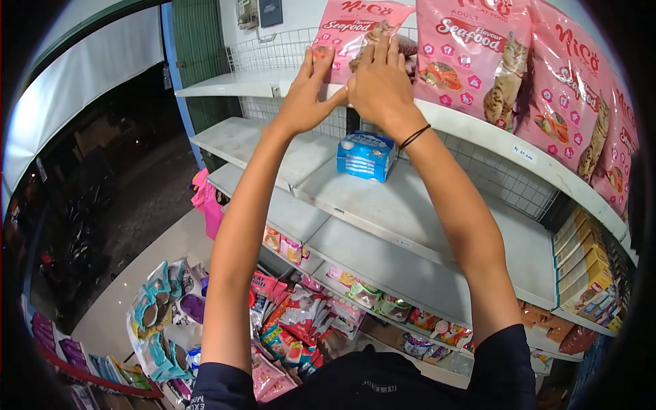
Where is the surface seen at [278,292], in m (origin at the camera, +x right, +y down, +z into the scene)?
(-0.269, 0.538, 1.140)

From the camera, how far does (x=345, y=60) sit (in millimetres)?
308

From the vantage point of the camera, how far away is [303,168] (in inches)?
27.22

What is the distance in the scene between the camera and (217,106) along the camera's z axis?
3.742 feet

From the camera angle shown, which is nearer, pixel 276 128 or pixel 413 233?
pixel 276 128

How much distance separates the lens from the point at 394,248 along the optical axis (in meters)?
0.749

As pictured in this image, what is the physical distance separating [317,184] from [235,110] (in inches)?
38.00

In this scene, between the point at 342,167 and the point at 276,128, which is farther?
the point at 342,167

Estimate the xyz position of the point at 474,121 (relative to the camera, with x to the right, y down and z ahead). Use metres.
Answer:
(0.215, -0.114, 0.226)

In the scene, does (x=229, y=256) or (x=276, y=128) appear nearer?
(x=229, y=256)

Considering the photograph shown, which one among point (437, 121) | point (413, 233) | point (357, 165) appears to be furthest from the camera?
point (357, 165)

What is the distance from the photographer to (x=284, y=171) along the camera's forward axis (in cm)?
67.3

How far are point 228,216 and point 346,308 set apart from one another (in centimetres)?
115.0

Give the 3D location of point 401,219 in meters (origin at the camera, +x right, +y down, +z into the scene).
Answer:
(0.200, 0.045, 0.513)

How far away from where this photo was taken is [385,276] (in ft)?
2.321

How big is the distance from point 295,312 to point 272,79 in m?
1.289

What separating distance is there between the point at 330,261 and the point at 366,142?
46.4 centimetres

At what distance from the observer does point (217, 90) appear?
54.9 centimetres

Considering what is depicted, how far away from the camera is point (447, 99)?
237 millimetres

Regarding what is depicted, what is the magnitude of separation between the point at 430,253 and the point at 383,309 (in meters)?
0.553

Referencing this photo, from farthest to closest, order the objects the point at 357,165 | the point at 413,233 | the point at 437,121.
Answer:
the point at 357,165 > the point at 413,233 > the point at 437,121

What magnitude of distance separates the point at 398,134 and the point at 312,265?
97.5cm

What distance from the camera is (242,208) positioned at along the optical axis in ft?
0.947
